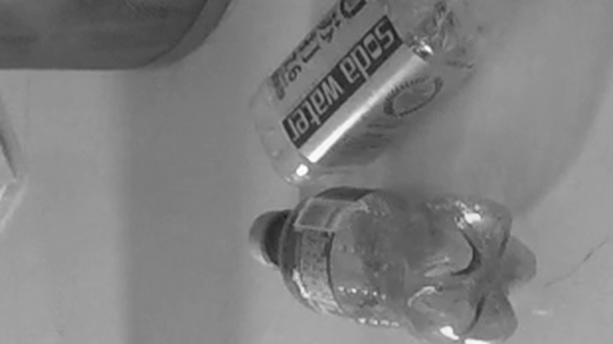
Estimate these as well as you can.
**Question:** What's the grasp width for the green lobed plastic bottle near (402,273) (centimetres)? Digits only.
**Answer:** 5.6

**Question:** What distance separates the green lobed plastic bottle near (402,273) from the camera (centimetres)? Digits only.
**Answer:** 31.1

